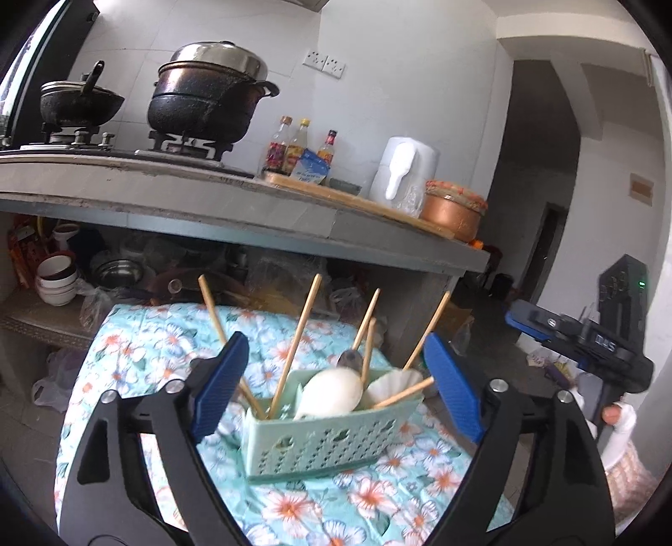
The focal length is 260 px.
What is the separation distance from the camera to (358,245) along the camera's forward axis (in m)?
0.51

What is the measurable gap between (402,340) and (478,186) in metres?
1.23

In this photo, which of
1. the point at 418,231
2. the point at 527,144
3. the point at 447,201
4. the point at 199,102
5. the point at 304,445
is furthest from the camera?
the point at 527,144

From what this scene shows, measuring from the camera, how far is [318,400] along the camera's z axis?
211mm

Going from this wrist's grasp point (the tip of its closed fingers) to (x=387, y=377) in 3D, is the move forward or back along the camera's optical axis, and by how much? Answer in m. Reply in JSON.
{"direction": "forward", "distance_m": 0.091}

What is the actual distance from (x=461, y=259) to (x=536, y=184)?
185.00 inches

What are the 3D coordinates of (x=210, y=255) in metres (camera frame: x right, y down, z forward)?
(-0.425, -0.038, 0.790)

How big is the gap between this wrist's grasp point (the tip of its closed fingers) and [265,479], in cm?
23.3

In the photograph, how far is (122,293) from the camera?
0.43 metres

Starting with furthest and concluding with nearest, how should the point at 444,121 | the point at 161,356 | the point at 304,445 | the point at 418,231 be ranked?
1. the point at 444,121
2. the point at 418,231
3. the point at 161,356
4. the point at 304,445

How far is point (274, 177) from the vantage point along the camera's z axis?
411 mm

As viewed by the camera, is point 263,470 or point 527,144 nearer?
point 263,470

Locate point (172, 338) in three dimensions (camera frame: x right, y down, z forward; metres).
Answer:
(-0.270, 0.117, 0.348)

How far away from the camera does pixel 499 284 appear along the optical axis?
396.4 cm

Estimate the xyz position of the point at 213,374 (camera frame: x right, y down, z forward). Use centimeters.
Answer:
(-4.6, 4.0, 8.2)

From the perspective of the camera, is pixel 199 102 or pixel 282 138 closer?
pixel 199 102

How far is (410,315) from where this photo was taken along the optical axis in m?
0.77

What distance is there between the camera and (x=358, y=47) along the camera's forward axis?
0.81 m

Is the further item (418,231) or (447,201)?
(447,201)

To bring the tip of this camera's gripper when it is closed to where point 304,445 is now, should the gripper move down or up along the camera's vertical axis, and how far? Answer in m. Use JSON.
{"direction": "down", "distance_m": 0.135}

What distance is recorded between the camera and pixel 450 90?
108.4 centimetres

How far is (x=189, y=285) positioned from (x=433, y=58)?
1.51m

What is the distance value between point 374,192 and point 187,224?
0.73 m

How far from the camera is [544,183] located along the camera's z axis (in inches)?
136.43

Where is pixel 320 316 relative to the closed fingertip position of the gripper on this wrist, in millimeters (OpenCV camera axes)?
(-52, 118, 665)

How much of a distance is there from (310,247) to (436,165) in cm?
69.8

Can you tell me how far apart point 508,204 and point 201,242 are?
5129 mm
